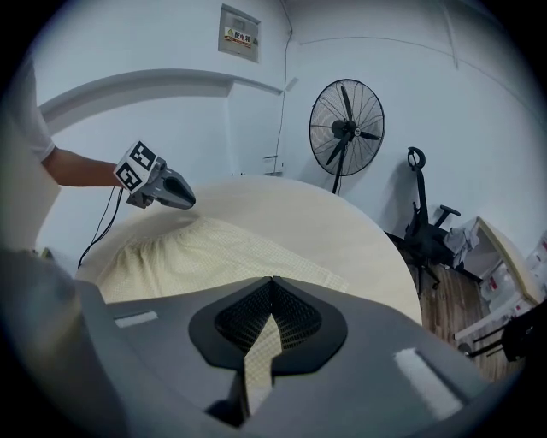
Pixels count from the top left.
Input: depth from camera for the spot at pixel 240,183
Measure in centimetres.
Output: 59.1 cm
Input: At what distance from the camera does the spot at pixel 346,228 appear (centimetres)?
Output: 32.8 cm
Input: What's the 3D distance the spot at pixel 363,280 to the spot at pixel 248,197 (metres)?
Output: 0.428 m
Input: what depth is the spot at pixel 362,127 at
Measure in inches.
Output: 31.4 in
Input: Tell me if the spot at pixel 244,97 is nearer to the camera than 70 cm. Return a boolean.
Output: false
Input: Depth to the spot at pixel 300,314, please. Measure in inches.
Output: 2.5 in
